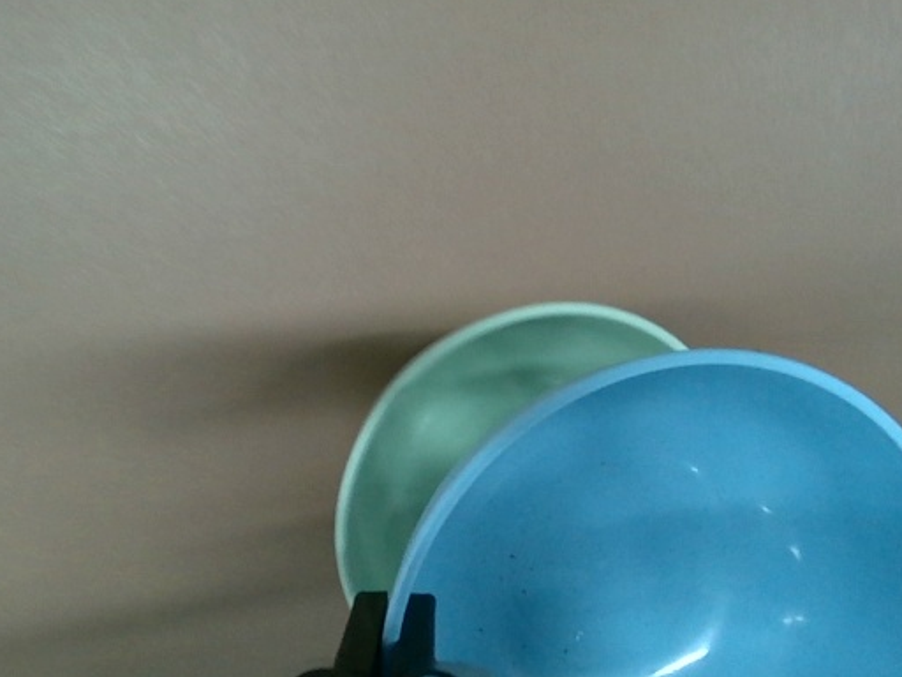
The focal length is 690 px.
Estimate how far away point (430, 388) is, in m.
0.228
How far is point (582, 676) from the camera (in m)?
0.177
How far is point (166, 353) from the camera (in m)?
0.231
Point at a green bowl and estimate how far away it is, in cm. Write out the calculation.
Location: (448, 424)
Edge pixels: (335, 529), (606, 306)
Size in pixels = √((606 − 335)² + (529 − 306)²) = 351 px
Actual size ≈ 11.3 cm
Distance = focal length × actual size / size in pixels = 690 × 11.3 / 351 = 22.2 cm
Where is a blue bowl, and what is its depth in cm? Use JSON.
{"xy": [694, 565], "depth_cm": 17.3}
